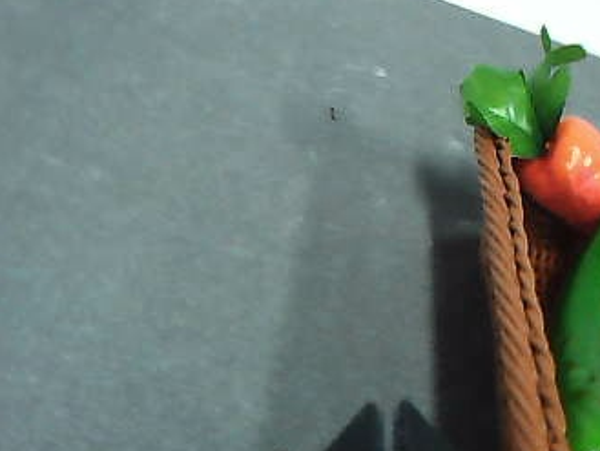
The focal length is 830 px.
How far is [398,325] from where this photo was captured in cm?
33.8

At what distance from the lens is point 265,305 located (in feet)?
1.066

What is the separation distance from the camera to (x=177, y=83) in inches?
17.66

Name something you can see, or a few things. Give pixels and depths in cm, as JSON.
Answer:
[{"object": "green pepper", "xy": [593, 369], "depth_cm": 28.7}]

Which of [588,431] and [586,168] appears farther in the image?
[586,168]

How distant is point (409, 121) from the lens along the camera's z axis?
49.9cm

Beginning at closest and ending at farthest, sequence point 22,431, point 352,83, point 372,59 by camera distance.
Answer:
1. point 22,431
2. point 352,83
3. point 372,59

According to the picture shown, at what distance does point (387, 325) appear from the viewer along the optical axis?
1.103 ft

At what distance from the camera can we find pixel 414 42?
24.08 inches

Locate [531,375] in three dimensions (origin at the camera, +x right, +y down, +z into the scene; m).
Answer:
(0.067, 0.044, 0.235)

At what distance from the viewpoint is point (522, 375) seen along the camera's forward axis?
0.769ft

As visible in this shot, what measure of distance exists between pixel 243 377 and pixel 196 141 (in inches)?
5.92

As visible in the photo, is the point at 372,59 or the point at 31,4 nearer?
the point at 31,4

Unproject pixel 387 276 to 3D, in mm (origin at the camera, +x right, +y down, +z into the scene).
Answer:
(39, 23, 363)

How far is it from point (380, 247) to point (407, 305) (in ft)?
0.127

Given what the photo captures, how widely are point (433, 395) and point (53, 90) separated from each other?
228mm

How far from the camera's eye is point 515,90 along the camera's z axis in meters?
0.364

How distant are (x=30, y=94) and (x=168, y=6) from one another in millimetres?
156
